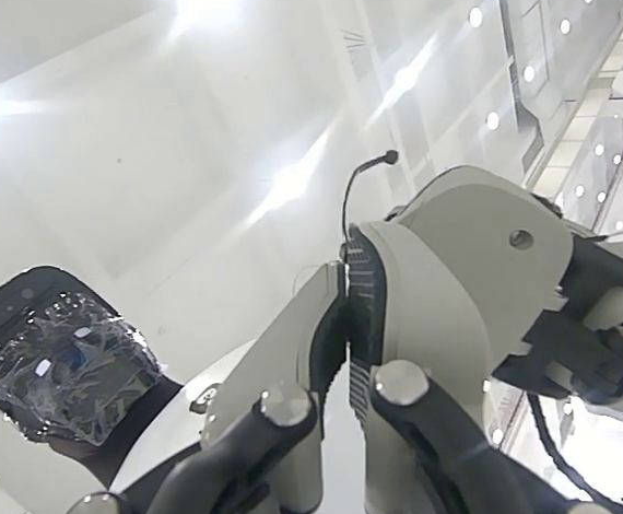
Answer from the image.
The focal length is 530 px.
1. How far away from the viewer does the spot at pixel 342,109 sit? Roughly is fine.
Roughly 4.5 m from the viewpoint.
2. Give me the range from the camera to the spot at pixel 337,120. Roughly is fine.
4.5 m from the camera.
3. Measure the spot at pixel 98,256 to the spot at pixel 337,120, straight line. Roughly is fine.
About 2.2 m, straight-line.
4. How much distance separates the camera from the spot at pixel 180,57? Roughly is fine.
Looks like 3.6 m.
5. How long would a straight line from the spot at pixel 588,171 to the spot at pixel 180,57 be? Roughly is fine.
Estimated: 4.7 m.
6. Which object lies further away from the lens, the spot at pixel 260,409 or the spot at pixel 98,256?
The spot at pixel 98,256, I'd say.
